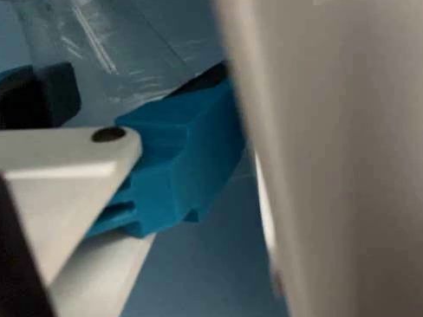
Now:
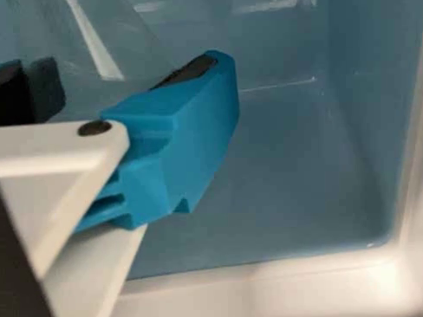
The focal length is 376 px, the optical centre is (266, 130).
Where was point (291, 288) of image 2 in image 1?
out of view
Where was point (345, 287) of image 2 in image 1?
out of view
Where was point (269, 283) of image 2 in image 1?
out of view
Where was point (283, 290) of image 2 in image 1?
out of view
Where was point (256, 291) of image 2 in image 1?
out of view
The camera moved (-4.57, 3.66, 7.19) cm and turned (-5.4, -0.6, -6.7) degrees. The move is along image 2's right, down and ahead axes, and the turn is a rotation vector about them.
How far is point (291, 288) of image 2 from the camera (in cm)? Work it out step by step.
In image 1: out of view, so can't triangulate
Depth ≈ 14.2 cm
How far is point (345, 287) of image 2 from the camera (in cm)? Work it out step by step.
In image 1: out of view, so can't triangulate
Depth ≈ 14.0 cm
